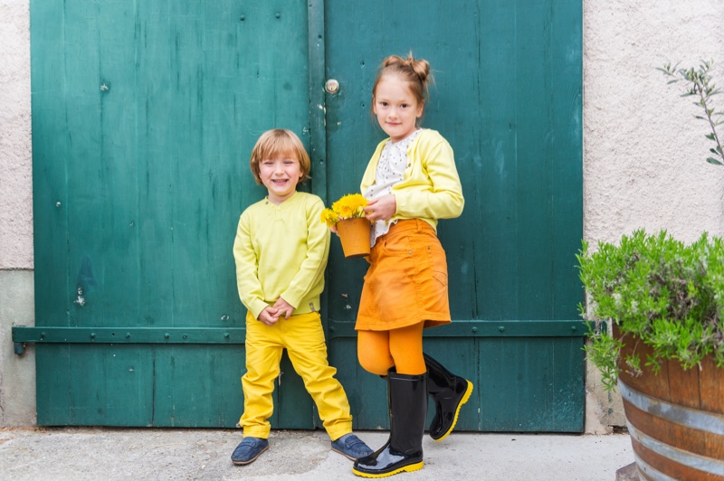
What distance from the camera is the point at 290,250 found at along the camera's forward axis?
8.96 ft

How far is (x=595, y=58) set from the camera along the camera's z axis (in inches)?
109

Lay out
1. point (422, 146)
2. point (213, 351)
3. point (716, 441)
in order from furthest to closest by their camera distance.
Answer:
point (213, 351)
point (422, 146)
point (716, 441)

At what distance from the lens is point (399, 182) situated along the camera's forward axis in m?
2.50

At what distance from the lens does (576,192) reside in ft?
9.15

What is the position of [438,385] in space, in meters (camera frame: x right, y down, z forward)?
(0.32, 0.61, 2.64)

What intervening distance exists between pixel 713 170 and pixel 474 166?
1023mm

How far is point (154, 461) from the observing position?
8.55 ft

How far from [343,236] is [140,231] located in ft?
3.77

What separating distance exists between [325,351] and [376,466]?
59 cm

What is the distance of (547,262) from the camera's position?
2.81 metres

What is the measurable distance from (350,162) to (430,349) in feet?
3.06

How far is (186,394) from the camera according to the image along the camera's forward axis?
117 inches

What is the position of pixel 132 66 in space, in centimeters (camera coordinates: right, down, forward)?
(-107, -82, 294)

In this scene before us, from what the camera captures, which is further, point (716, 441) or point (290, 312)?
point (290, 312)

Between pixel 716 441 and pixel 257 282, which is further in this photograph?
pixel 257 282

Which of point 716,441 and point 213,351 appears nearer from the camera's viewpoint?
point 716,441

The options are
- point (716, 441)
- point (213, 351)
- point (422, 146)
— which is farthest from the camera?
point (213, 351)

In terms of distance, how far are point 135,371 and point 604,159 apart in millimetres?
2378

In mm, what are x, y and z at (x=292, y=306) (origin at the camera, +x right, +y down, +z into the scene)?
(-295, 284, 2676)

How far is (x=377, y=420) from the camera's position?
292cm

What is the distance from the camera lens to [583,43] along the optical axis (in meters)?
2.78

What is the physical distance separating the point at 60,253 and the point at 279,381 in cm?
121
